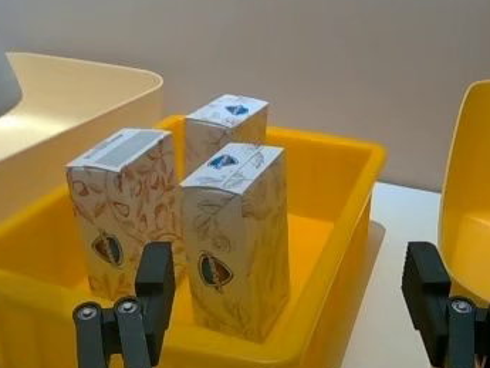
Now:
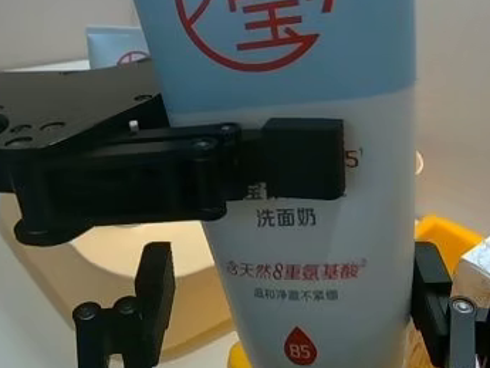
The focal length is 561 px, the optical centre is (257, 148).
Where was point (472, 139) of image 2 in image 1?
[201, 48]
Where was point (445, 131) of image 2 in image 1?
[176, 48]
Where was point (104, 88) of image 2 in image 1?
out of view
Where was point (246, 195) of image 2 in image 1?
out of view
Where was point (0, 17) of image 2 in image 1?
out of view
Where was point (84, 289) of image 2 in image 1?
out of view
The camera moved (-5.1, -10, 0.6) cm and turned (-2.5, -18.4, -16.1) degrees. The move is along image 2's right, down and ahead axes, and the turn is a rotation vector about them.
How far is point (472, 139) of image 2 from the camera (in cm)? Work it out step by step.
Match in image 1: (201, 48)
Lens distortion: small
With the camera's turn undone = (201, 48) rotated by (2.5, 18.4, 16.1) degrees = (417, 33)
Disparity in y = 33 - 139 = -106 px
Pixels from centre = 33 - 148 = -115 px
Depth = (focal length × move down - pixels from centre × move ahead) / disparity = (561 × (-10) - (-115) × 0.6) / (-106) = (-5610 - (-69)) / (-106) = -5541 / (-106) = 52.3 cm
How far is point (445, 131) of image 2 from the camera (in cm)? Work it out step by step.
Match in image 1: (176, 48)
Lens distortion: small
With the camera's turn undone = (176, 48) rotated by (2.5, 18.4, 16.1) degrees = (391, 28)
Disparity in y = 28 - 131 = -103 px
Pixels from centre = 28 - 148 = -120 px
Depth = (focal length × move down - pixels from centre × move ahead) / disparity = (561 × (-10) - (-120) × 0.6) / (-103) = (-5610 - (-72)) / (-103) = -5538 / (-103) = 53.8 cm
